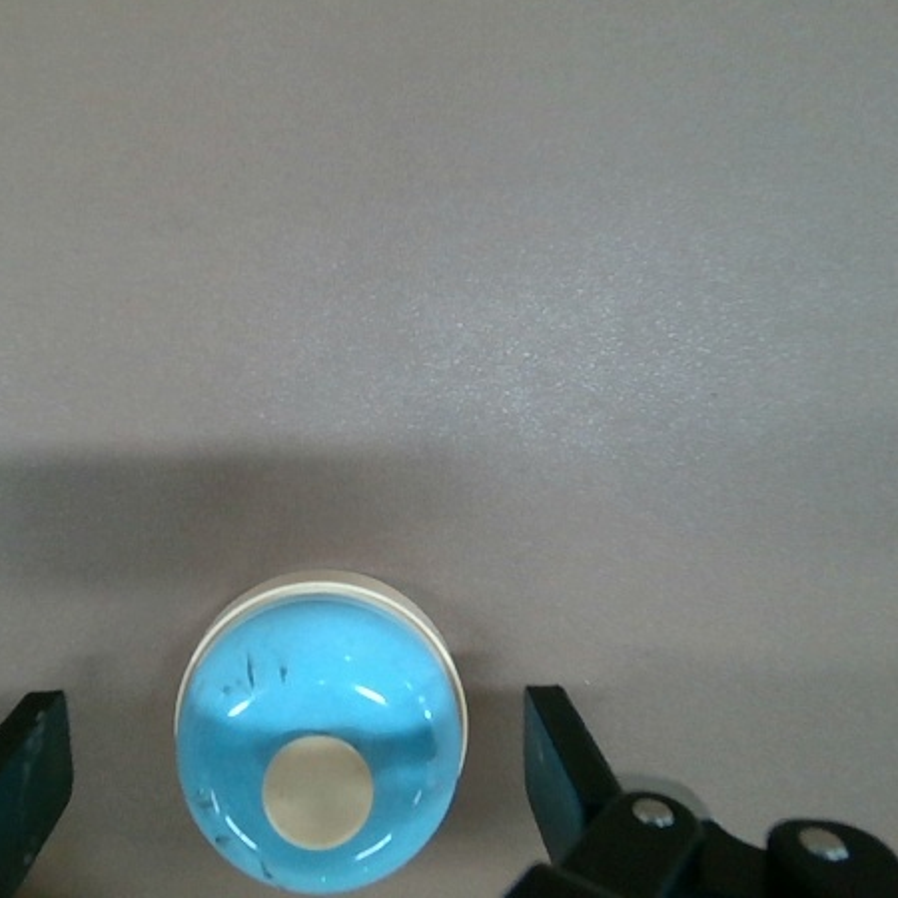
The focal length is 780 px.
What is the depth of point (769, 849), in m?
0.10
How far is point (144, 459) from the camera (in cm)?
17.9
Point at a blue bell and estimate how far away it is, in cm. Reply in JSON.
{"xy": [318, 763], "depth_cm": 14.1}
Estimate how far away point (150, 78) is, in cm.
18.0
